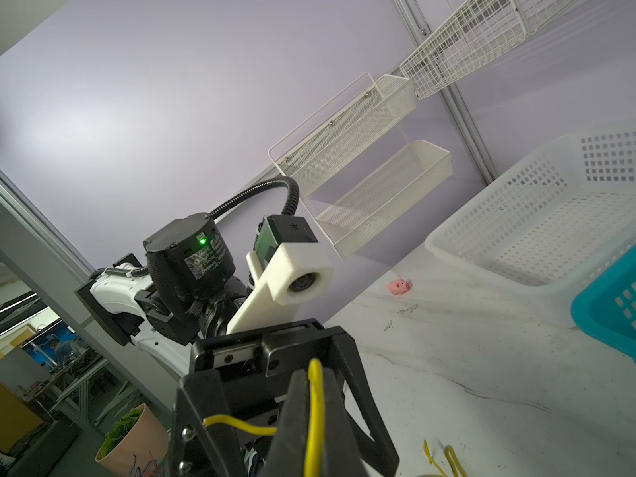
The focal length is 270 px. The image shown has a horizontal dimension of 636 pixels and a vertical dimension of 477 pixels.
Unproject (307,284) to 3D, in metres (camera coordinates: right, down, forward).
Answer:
(-0.007, 0.026, 0.161)

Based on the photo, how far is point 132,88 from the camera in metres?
0.607

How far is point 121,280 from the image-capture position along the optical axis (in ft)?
1.246

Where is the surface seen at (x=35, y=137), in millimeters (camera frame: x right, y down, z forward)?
(-656, -220, 594)

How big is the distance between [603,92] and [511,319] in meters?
0.390

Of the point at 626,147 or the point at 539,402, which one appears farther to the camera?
the point at 626,147

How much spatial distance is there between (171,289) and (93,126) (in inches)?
24.87

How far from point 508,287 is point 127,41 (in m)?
0.860

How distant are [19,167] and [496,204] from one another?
1059 millimetres

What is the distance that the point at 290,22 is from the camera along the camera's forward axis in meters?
0.634

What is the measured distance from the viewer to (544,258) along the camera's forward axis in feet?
1.525

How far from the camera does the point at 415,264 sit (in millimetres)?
694

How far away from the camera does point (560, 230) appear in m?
0.488

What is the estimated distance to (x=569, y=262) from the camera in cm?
43.1

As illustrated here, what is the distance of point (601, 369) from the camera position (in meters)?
0.316

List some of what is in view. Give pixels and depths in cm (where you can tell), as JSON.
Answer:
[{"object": "pink pig toy", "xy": [399, 286], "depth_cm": 63.2}, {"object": "yellow cable", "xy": [316, 413]}]

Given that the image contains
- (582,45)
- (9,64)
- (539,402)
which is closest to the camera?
(539,402)

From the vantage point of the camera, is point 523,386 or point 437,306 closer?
point 523,386
